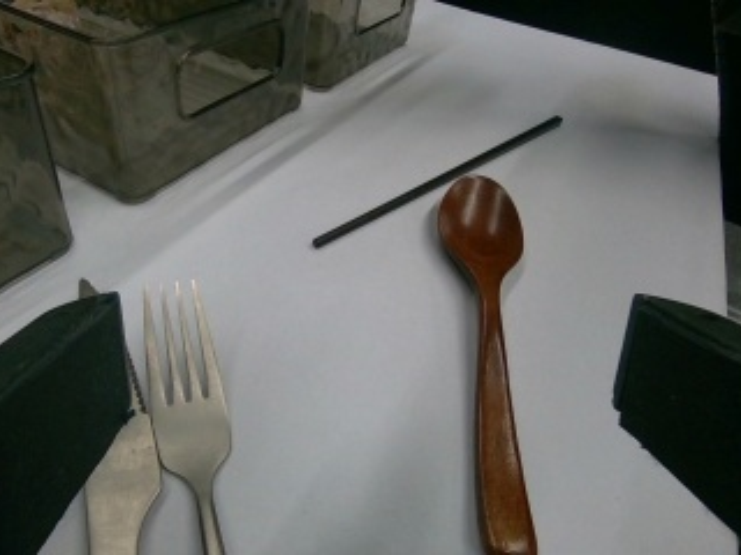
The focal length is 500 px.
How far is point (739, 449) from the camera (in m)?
0.066
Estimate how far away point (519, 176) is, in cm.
30.4
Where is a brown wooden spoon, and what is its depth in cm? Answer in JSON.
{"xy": [480, 234], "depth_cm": 23.0}
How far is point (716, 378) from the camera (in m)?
0.068
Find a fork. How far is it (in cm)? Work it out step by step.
Position in the image: (191, 426)
Edge pixels: (153, 427), (226, 413)
Apparent span = √((226 - 153)² + (427 - 413)²) = 74 px
Physical span ≈ 2.4 cm
Depth = focal length · physical span / apparent span = 500 · 2.4 / 74 = 16.2 cm
